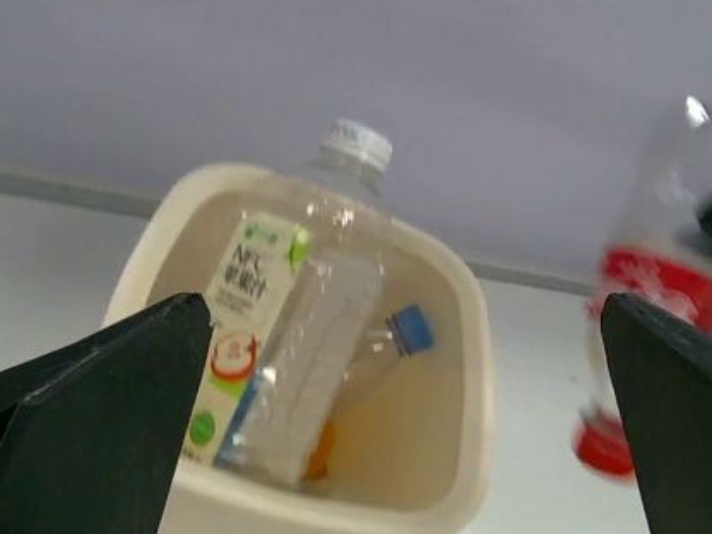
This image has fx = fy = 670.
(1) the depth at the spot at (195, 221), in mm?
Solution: 388 millimetres.
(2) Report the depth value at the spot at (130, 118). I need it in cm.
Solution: Its depth is about 64.8 centimetres.
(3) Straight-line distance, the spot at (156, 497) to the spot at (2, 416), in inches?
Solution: Somewhere around 2.0 inches.
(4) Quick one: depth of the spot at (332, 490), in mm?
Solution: About 541 millimetres.
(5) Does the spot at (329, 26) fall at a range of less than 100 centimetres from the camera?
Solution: Yep.
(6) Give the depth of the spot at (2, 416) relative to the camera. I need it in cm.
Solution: It's about 8.7 centimetres away.
